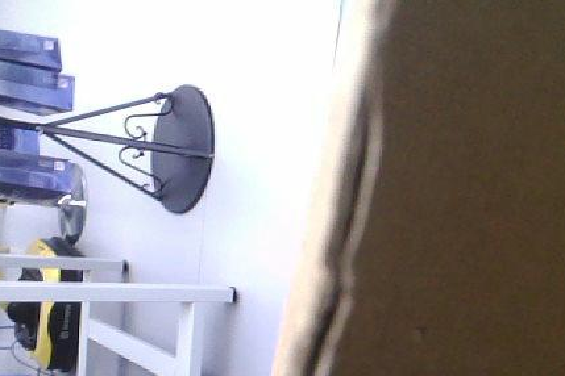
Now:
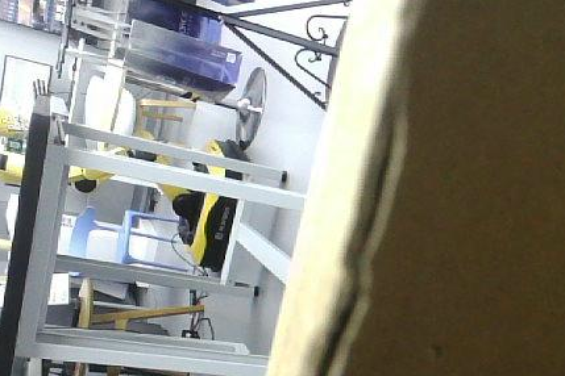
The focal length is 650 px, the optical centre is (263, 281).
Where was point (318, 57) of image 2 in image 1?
[140, 153]
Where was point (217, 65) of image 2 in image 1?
[47, 174]
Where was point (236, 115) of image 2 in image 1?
[58, 211]
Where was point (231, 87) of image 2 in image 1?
[64, 193]
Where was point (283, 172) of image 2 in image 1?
[124, 262]
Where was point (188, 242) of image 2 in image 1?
[31, 347]
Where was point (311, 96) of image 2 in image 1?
[140, 189]
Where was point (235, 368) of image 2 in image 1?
out of view
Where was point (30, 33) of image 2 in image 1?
out of view
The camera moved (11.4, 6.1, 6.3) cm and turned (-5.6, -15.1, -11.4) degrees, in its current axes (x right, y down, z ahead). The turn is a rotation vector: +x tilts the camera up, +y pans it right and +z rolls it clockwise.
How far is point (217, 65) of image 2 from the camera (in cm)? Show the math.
Match in image 1: (47, 174)
Lens distortion: small
With the camera's turn undone = (47, 174) rotated by (5.6, 15.1, 11.4) degrees = (253, 91)
Parallax in x = 253 − 217 = 36 px
Pixels from centre = 253 − 263 = -10 px
Depth = (focal length × move right − pixels from centre × move ahead) / parallax = (650 × 11.4 − (-10) × 6.3) / 36 = (7410 − (-63)) / 36 = 7473 / 36 = 207.6 cm
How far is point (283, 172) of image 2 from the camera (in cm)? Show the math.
Match in image 1: (124, 262)
Lens distortion: small
With the camera's turn undone = (124, 262) rotated by (5.6, 15.1, 11.4) degrees = (309, 189)
Parallax in x = 309 − 283 = 26 px
Pixels from centre = 309 − 263 = 46 px
Depth = (focal length × move right − pixels from centre × move ahead) / parallax = (650 × 11.4 − 46 × 6.3) / 26 = (7410 − 289.8) / 26 = 7120.2 / 26 = 273.9 cm
